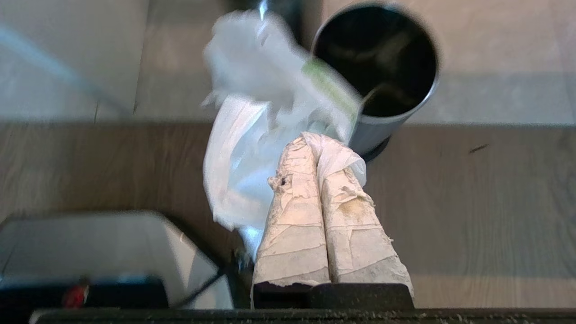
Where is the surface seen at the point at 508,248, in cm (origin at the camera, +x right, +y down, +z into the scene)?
(51.8, 20.1, 67.8)

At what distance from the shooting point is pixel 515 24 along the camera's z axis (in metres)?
0.789

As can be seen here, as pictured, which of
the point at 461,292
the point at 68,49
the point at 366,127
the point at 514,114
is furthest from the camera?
the point at 514,114

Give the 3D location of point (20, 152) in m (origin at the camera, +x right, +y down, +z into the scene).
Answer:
(-0.693, -0.028, 0.750)

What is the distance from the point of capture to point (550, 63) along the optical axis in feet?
2.511

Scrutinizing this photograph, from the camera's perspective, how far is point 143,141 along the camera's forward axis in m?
0.746

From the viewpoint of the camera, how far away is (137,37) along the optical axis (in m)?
0.768

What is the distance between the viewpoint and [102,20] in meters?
0.630

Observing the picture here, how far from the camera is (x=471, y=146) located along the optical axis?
0.727m

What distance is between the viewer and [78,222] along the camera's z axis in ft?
1.496

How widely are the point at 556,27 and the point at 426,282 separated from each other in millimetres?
775

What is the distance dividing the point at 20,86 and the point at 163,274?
29.22 inches

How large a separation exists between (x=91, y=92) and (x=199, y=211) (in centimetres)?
35.7

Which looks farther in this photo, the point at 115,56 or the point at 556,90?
the point at 556,90

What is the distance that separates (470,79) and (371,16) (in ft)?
1.437

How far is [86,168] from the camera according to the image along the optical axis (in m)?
0.737

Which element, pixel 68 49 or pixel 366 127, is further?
pixel 68 49

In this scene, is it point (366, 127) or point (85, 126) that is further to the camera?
point (85, 126)

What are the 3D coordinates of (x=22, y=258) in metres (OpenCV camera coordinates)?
(-0.413, 0.148, 0.451)

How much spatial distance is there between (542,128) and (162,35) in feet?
3.402

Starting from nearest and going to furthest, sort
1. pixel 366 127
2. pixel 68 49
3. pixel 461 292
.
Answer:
pixel 366 127
pixel 68 49
pixel 461 292

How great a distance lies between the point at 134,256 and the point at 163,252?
4.6cm

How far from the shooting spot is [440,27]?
2.594ft
